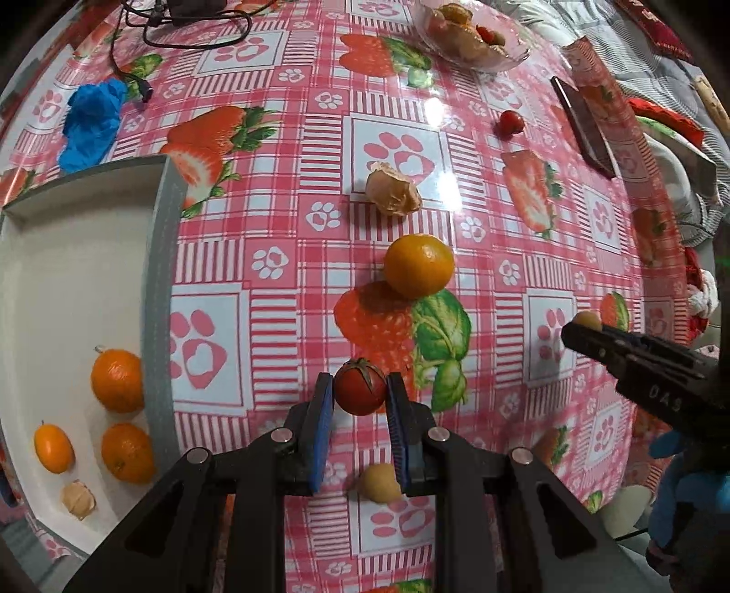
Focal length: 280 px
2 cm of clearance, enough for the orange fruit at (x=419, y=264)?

No

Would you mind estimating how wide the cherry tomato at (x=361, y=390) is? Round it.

The real-world width of the cherry tomato at (x=361, y=390) is close to 2 cm.

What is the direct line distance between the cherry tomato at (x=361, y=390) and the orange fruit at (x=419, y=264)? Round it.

Between the cherry tomato at (x=361, y=390) and the orange fruit at (x=419, y=264), the distance is 6 cm.

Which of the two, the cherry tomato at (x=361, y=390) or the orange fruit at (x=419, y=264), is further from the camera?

When the cherry tomato at (x=361, y=390) and the orange fruit at (x=419, y=264) are compared by camera distance, the farther is the orange fruit.

